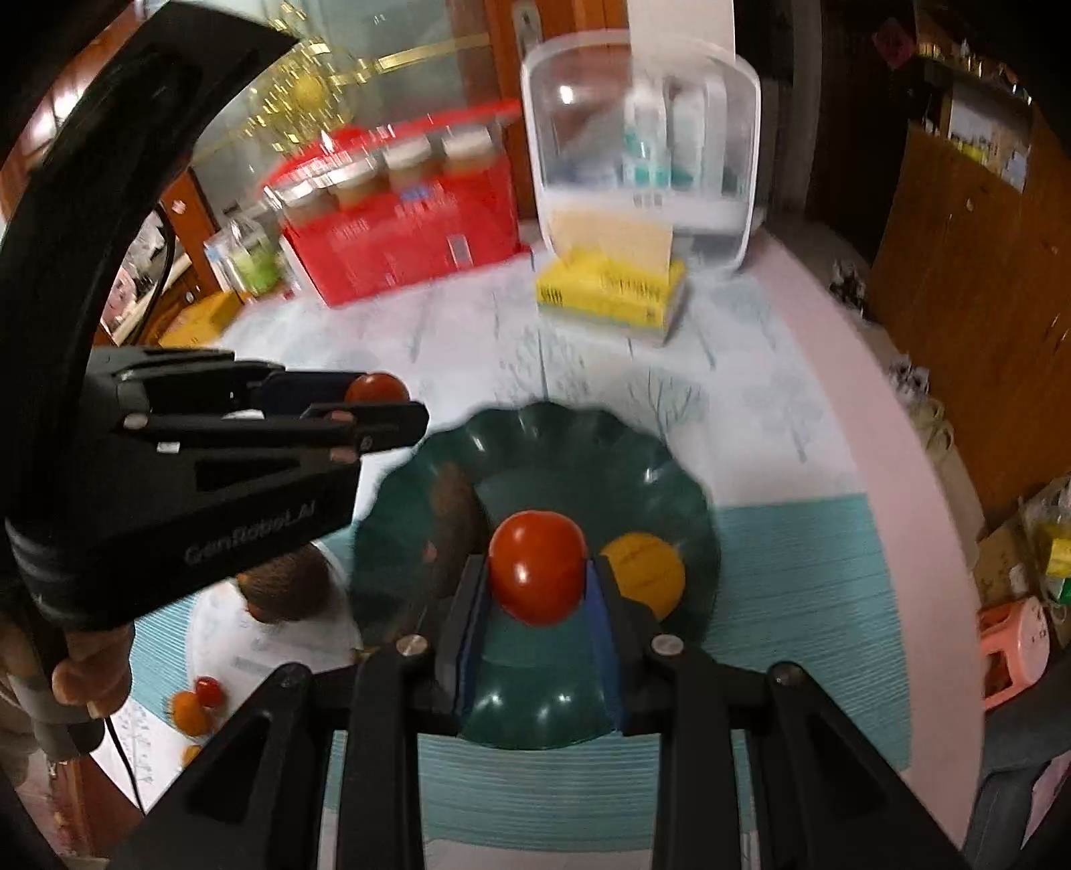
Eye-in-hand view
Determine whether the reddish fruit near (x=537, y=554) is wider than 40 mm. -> no
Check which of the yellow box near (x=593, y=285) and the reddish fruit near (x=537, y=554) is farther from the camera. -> the yellow box
